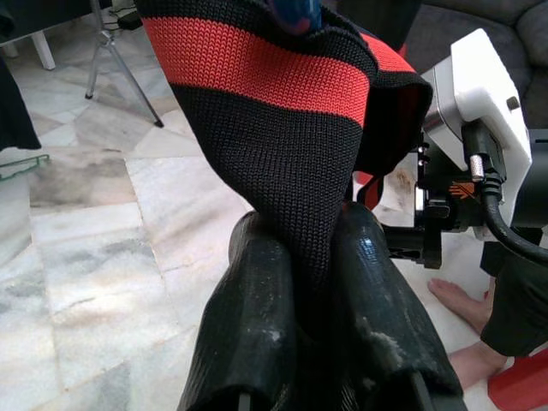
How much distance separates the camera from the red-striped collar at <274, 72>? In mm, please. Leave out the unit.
74

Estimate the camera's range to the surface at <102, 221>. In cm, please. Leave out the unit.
106.1

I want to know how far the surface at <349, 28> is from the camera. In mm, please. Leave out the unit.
75

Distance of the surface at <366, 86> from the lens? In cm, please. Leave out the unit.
8.0

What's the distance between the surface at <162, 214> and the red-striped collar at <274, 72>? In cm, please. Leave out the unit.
109.2

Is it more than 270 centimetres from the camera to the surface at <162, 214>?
No.

